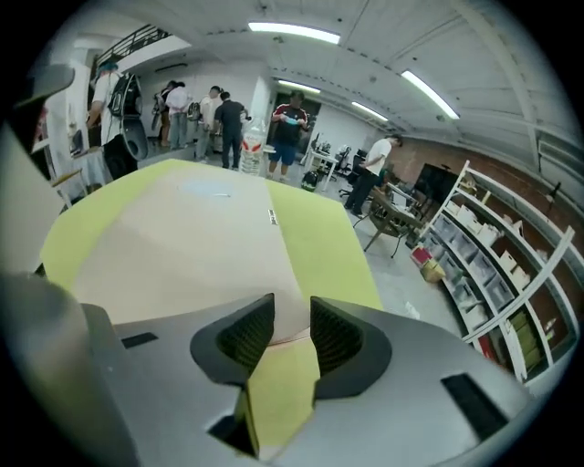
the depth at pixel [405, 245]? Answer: 223.4 cm.
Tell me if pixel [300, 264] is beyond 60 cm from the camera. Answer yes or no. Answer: No.
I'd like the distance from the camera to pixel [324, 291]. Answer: 21.7 cm.
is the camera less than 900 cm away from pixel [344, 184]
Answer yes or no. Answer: Yes.
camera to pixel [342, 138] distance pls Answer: 474.1 cm.
